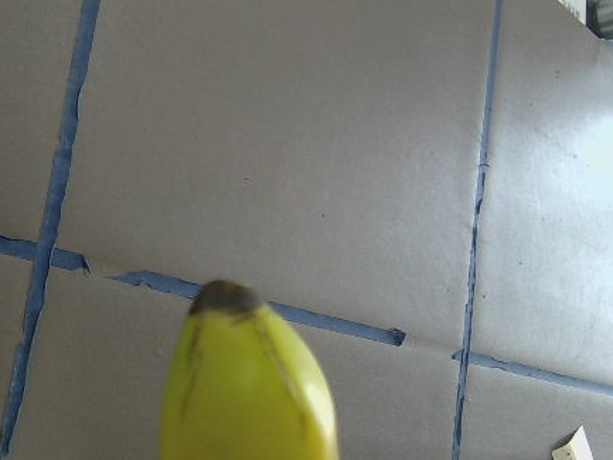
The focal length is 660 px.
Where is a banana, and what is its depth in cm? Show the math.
Location: (249, 459)
Edges: (162, 438), (336, 438)
Span in pixels = 336 - 162 = 174 px
Actual span ~ 3.6 cm
Distance = focal length * actual span / span in pixels = 660 * 3.6 / 174 = 13.7 cm
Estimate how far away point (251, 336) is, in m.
0.139
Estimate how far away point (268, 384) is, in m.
0.133
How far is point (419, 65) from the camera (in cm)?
55.1
